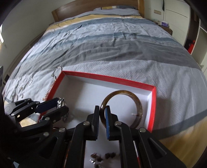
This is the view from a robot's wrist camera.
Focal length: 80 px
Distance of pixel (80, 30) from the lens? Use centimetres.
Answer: 49.5 cm
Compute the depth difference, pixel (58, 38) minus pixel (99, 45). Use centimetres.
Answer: 20.5 cm
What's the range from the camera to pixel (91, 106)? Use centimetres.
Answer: 15.8 cm
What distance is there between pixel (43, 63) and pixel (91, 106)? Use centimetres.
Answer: 35.7 cm
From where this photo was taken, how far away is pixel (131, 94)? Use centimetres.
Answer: 12.9 cm
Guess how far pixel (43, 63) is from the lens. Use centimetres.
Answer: 31.0 cm
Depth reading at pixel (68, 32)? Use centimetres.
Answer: 54.6 cm
